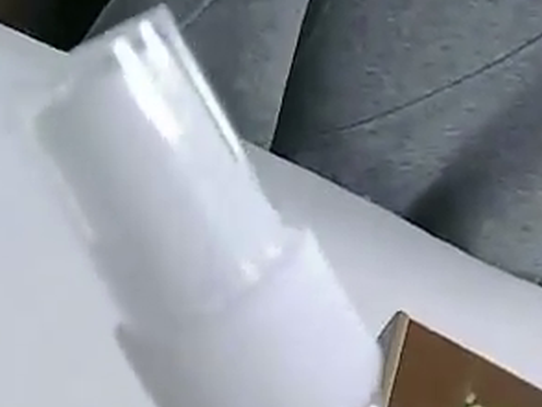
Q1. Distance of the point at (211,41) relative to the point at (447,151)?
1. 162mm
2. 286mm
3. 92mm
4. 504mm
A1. 1

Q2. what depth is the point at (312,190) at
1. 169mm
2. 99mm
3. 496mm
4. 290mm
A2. 3

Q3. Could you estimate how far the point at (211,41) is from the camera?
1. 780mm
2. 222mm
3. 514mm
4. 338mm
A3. 3

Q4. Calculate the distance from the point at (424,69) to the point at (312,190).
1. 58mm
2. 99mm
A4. 2

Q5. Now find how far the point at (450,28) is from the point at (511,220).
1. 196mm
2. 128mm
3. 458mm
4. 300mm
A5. 2

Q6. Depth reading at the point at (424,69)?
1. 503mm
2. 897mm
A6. 1

